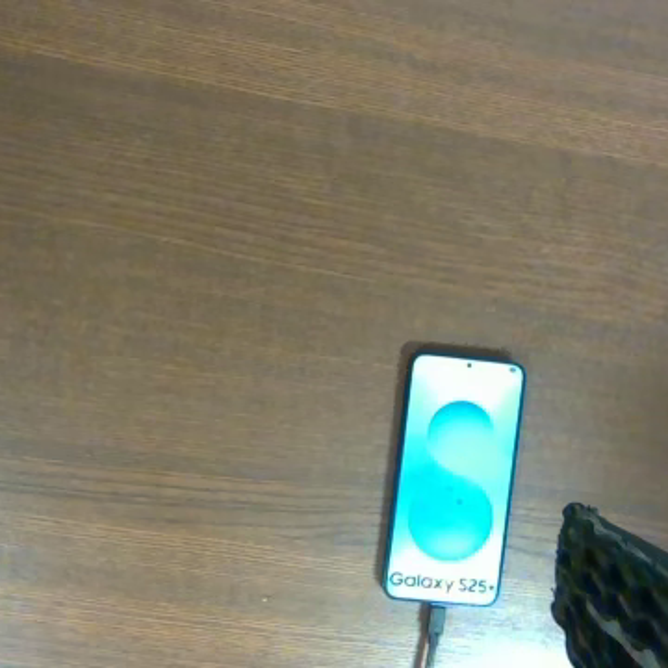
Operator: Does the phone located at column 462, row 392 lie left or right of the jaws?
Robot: right
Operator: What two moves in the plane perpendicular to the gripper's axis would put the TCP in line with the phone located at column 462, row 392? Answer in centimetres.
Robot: right 11.9, down 12.8
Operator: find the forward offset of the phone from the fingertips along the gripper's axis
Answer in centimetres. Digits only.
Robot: 25.6
